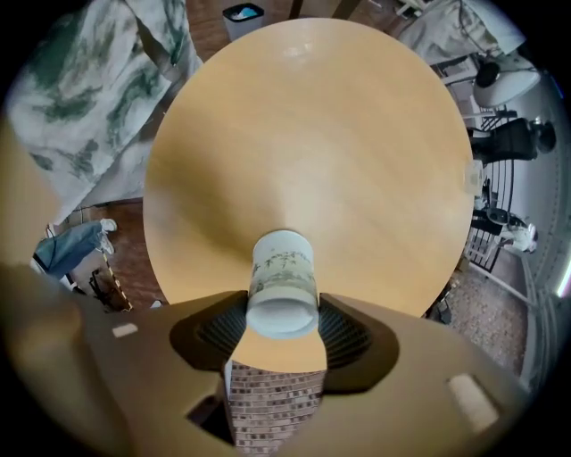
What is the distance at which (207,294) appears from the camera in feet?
0.54

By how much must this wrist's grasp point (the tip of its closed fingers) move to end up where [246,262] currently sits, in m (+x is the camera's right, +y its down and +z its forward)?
(-0.040, -0.009, 0.052)

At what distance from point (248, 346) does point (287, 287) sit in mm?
253

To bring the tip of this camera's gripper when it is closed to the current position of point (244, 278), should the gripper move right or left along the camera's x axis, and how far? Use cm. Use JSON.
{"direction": "left", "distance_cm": 4.5}

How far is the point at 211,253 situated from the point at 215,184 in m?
0.08

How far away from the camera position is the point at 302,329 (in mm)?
86

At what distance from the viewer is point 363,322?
4.8cm

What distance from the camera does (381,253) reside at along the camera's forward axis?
0.19 meters

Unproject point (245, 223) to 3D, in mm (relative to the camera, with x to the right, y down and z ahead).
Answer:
(-44, -3, 145)

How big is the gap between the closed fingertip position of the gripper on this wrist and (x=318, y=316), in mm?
39

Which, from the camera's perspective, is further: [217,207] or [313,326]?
[217,207]

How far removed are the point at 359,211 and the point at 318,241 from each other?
67mm

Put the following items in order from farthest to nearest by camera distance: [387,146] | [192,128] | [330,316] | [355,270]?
[355,270]
[387,146]
[192,128]
[330,316]

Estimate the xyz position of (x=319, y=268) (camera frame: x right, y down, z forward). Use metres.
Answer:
(0.047, 0.057, 0.179)

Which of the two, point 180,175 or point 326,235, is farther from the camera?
point 326,235

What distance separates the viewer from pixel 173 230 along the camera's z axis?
0.13m

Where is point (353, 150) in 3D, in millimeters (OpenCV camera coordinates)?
(82, -91, 139)

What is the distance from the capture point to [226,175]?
0.418ft

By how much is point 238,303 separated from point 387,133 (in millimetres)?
255

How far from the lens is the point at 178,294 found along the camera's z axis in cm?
15.6

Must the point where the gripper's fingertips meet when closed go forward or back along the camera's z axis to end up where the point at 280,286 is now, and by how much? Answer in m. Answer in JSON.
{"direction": "back", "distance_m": 0.022}

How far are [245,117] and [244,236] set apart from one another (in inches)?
5.07

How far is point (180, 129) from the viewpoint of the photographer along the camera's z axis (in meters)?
0.10

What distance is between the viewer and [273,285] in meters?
0.09

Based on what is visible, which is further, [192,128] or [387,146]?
[387,146]

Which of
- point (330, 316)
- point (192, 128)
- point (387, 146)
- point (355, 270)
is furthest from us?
point (355, 270)

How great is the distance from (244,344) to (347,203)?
1.005 ft
